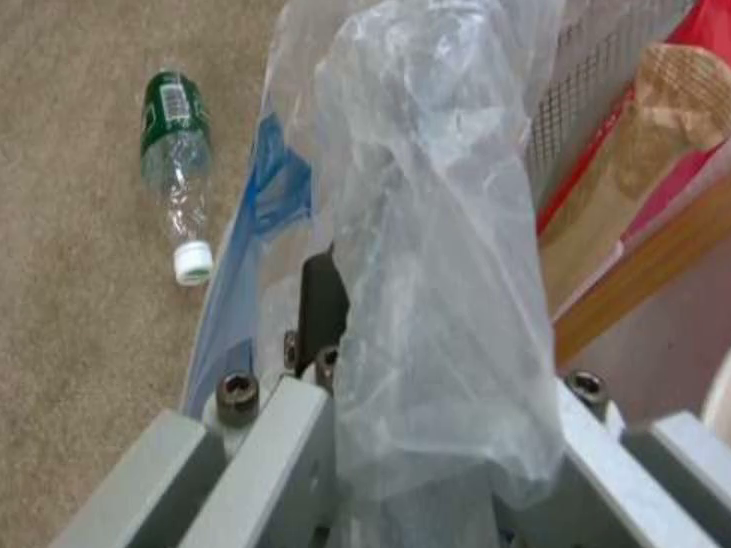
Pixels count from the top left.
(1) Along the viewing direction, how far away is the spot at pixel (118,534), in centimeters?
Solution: approx. 6.6 cm
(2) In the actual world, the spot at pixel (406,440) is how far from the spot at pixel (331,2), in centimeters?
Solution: approx. 10.2 cm
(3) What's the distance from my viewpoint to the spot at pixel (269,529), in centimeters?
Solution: approx. 6.9 cm
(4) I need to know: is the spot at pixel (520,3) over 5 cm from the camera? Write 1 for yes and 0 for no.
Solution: 1
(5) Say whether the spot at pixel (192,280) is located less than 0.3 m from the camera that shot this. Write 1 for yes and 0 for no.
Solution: 0
